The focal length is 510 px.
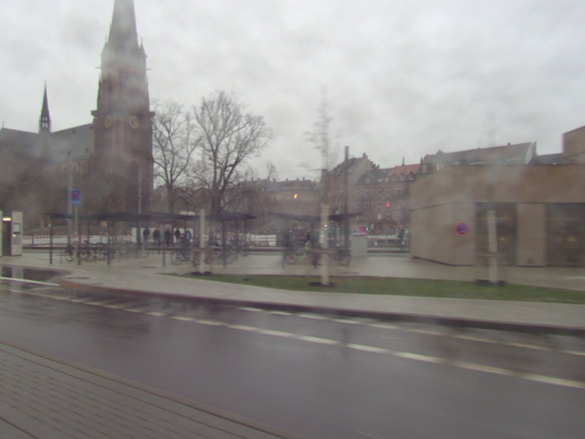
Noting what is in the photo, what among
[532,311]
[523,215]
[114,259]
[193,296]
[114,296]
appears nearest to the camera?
[532,311]

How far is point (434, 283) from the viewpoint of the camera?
19.1 meters

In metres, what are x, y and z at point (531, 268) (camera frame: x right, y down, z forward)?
(10.43, 2.11, 23.83)

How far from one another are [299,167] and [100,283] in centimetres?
669

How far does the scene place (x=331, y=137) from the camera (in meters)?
15.7

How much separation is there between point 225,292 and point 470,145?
15773 millimetres

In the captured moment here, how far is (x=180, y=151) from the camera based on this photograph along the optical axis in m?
74.6

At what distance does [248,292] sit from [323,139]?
5078 millimetres

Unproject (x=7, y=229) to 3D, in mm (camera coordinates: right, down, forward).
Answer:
(-17923, 603, 30514)

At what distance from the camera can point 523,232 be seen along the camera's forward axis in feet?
79.8

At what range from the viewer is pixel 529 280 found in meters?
19.7

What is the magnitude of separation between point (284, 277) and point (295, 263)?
5396 mm

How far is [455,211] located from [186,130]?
5942cm

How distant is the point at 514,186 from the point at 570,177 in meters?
2.39

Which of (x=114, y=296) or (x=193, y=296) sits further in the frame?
(x=114, y=296)

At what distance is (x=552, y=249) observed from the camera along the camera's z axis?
966 inches

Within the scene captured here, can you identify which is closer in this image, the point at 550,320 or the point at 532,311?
the point at 550,320

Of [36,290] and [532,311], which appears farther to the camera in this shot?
[36,290]

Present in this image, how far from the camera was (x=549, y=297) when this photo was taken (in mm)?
14093

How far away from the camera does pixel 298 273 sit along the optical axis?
2237cm

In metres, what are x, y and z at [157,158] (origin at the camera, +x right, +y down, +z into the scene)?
(-18.91, -8.25, 69.78)

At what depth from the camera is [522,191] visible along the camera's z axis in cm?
2435

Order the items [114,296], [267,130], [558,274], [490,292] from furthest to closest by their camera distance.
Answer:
1. [267,130]
2. [558,274]
3. [490,292]
4. [114,296]
